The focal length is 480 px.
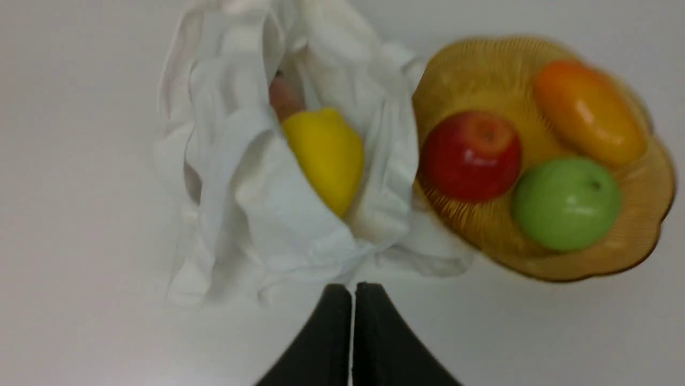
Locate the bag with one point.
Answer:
(257, 214)

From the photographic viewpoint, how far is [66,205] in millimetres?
376

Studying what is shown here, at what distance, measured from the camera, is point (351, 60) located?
36.5 cm

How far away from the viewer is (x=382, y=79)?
0.359 m

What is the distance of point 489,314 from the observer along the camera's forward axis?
39.1cm

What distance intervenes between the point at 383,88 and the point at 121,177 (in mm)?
222

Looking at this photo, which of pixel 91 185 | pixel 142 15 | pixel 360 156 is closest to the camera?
pixel 360 156

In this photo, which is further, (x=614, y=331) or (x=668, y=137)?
(x=668, y=137)

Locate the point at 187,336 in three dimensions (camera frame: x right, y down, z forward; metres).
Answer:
(-0.114, 0.100, 0.352)

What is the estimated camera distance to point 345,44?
0.366 metres

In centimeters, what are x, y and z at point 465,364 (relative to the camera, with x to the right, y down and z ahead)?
(9.4, 12.8, 37.5)

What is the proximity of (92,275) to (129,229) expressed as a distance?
42 millimetres

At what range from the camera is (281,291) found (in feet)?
1.225

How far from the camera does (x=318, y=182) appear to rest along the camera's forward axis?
0.937 ft

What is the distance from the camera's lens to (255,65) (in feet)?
0.992

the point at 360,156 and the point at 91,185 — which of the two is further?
the point at 91,185

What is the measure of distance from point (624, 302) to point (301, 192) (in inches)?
12.35

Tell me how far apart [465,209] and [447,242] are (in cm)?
3.1
